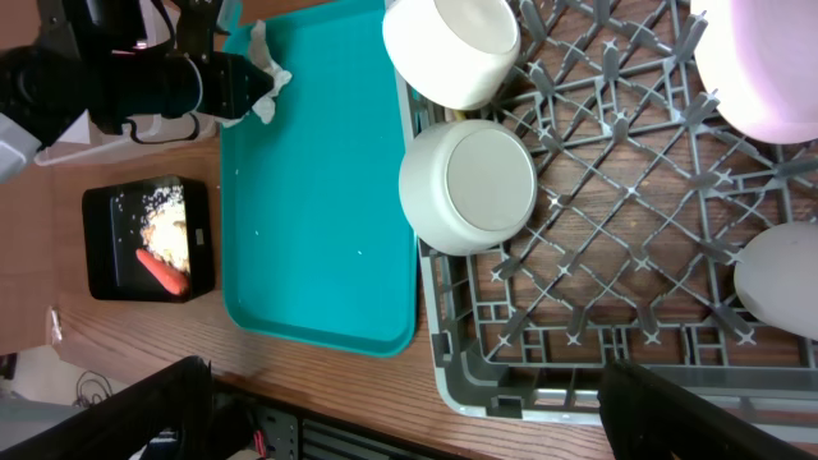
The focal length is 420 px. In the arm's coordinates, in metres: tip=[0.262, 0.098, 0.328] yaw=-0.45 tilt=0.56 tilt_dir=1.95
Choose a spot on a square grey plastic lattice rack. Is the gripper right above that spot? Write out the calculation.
Square grey plastic lattice rack: at (603, 288)
Going straight down, the gripper lands at: (554, 247)
Offset right in the picture ≈ 0.043 m
Offset up in the picture ≈ -0.036 m
Picture right, in the arm's axes = (cos(yaw), sin(yaw)) = (cos(-0.45), sin(-0.45)) = (0.900, -0.435)
Picture up, in the arm's axes = (-sin(yaw), cos(yaw)) = (0.435, 0.900)
Move = offset right · picture right + offset up · picture up = 0.043 · (0.900, -0.435) + (-0.036) · (0.435, 0.900) = (0.023, -0.051) m
Goal = tip + move = (0.262, 0.098) + (0.023, -0.051) = (0.285, 0.047) m
Length of the move = √(0.023² + (-0.051)²) = 0.056 m
Lined up (within 0.02 m)? 0.056 ≥ 0.02, so no
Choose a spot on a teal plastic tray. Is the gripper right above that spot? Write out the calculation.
Teal plastic tray: at (320, 247)
Going straight down, the gripper lands at: (554, 247)
Offset right in the picture ≈ -0.282 m
Offset up in the picture ≈ -0.015 m
Picture right, in the arm's axes = (cos(yaw), sin(yaw)) = (cos(-0.45), sin(-0.45)) = (0.900, -0.435)
Picture up, in the arm's axes = (-sin(yaw), cos(yaw)) = (0.435, 0.900)
Move = offset right · picture right + offset up · picture up = -0.282 · (0.900, -0.435) + (-0.015) · (0.435, 0.900) = (-0.260, 0.109) m
Goal = tip + move = (0.262, 0.098) + (-0.260, 0.109) = (0.002, 0.207) m
Length of the move = √((-0.260)² + 0.109²) = 0.282 m
Lined up (within 0.02 m)? 0.282 ≥ 0.02, so no
